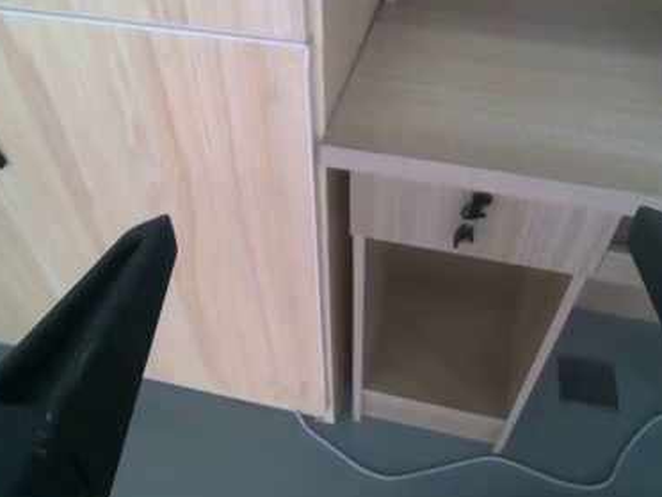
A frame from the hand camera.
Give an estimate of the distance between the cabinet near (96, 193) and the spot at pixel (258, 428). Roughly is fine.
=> Approximately 56 centimeters.
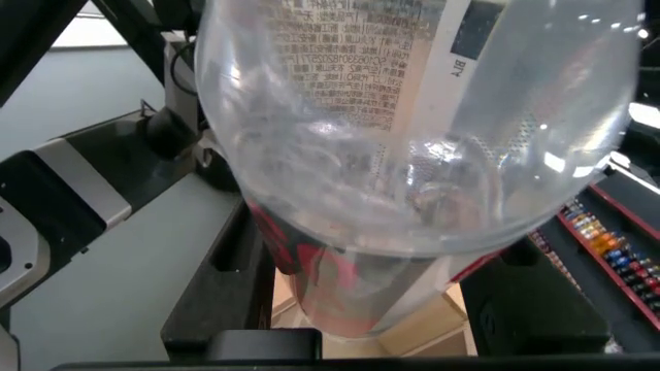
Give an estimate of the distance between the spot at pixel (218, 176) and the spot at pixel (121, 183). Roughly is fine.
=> Approximately 134 centimeters.
